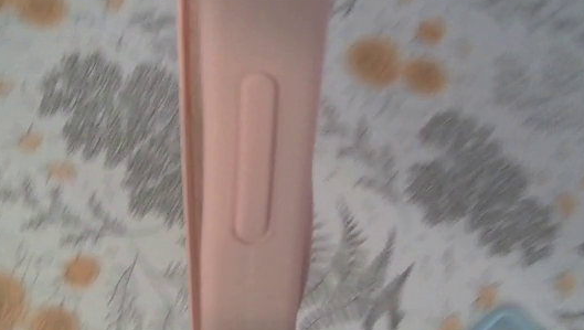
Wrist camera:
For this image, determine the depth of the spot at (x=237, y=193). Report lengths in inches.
2.6

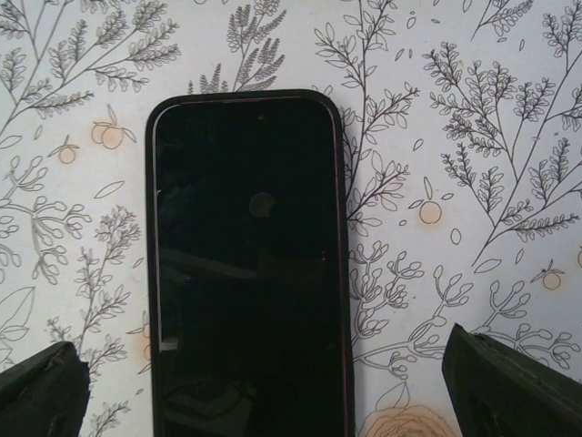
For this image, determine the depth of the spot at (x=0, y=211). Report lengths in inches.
6.1

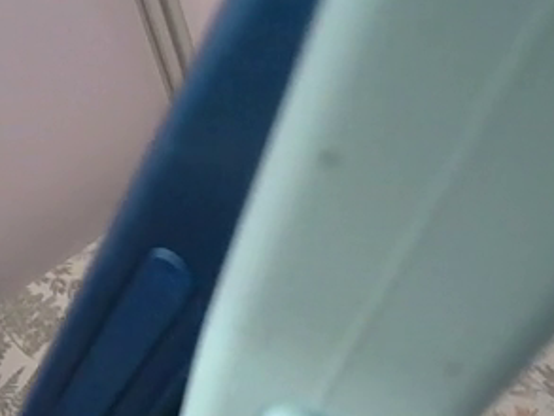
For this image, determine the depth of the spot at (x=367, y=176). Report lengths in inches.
1.4

